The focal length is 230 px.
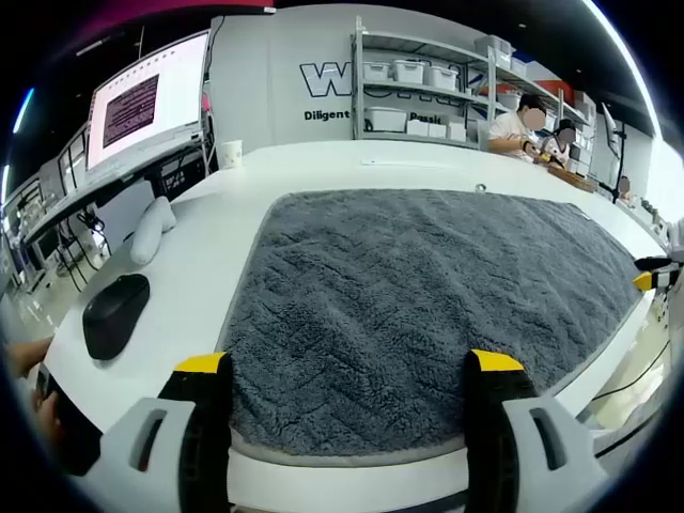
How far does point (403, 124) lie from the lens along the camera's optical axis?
2127 mm

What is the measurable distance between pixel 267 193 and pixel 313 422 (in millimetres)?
348

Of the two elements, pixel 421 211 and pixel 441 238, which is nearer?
pixel 441 238

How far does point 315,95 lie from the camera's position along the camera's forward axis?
7.115ft

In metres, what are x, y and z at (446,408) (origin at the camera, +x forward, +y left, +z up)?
(0.086, -0.050, -0.077)

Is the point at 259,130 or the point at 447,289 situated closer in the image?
the point at 447,289

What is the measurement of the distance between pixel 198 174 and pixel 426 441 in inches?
113.01

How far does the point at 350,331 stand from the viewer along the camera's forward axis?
13.2cm

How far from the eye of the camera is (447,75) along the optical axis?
5.176 ft

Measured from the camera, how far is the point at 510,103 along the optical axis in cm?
181.9

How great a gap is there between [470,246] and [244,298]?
0.215 metres

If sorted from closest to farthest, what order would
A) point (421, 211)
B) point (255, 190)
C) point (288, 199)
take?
1. point (421, 211)
2. point (288, 199)
3. point (255, 190)

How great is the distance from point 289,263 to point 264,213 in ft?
0.434

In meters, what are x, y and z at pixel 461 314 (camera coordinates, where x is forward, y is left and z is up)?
(0.137, -0.079, -0.040)

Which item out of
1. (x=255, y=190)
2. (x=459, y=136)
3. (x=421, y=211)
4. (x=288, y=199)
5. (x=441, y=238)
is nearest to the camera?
(x=441, y=238)

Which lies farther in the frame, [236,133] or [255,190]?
[236,133]

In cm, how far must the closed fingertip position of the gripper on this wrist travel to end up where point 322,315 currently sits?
2.5

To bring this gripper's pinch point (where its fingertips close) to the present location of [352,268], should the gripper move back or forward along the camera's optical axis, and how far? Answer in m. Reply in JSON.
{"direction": "forward", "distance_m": 0.058}

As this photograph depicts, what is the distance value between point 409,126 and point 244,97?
195.3 centimetres

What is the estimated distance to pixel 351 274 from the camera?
0.177 metres

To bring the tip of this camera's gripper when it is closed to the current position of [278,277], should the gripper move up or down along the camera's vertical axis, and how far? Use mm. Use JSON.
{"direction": "up", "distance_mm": 33}

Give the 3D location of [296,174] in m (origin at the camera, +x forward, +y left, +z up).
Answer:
(0.449, 0.105, 0.172)

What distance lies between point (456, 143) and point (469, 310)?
2657mm

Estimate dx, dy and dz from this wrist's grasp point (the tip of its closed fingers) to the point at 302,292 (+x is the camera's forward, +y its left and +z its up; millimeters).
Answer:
(37, 29, 24)

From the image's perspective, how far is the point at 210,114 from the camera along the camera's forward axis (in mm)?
1821

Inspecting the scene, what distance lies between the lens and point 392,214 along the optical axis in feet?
0.879

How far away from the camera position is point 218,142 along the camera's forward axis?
2180 millimetres
